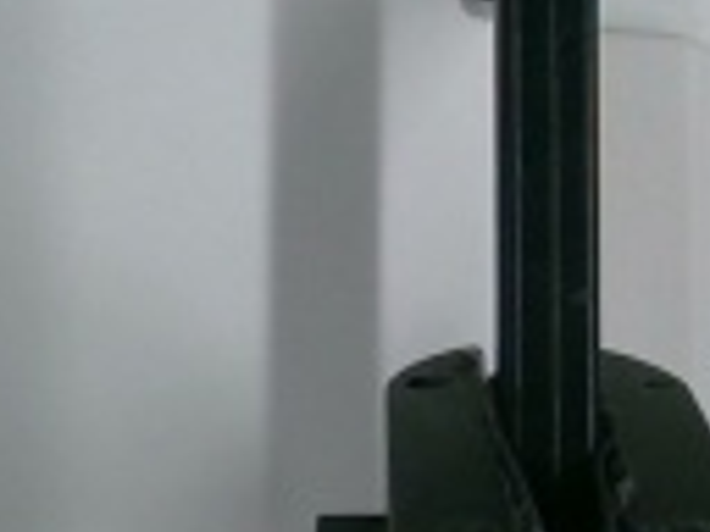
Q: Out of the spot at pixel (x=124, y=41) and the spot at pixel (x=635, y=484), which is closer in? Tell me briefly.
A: the spot at pixel (x=635, y=484)
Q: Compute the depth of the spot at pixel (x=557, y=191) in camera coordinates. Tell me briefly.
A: The spot at pixel (x=557, y=191) sits about 90 millimeters away.
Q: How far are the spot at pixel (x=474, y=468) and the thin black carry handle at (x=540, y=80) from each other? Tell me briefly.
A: It's about 29 millimeters.
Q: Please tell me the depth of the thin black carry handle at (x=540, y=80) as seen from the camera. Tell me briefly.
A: I'd say 91 millimeters.
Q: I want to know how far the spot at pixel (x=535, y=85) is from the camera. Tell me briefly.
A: The spot at pixel (x=535, y=85) sits about 91 millimeters away.
